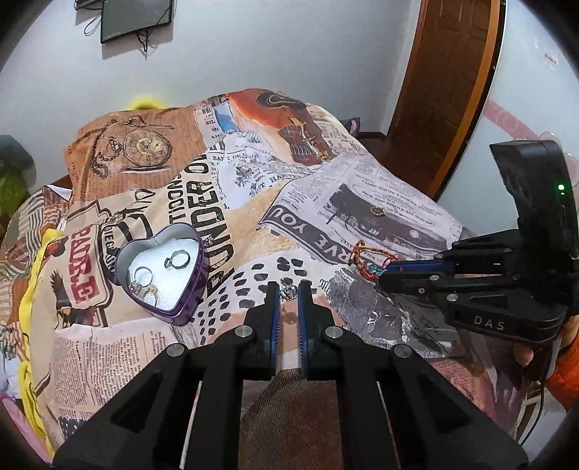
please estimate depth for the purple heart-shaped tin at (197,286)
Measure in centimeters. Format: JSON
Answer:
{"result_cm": 19.4}
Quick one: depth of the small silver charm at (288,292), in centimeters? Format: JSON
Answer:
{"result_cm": 17.4}
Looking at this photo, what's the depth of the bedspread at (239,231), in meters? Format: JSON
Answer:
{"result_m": 0.248}
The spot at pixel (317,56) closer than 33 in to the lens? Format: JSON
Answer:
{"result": false}
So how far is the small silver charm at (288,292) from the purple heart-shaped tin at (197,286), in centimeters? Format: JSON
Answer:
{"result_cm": 8.9}
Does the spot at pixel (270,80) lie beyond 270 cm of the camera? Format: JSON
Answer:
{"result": false}
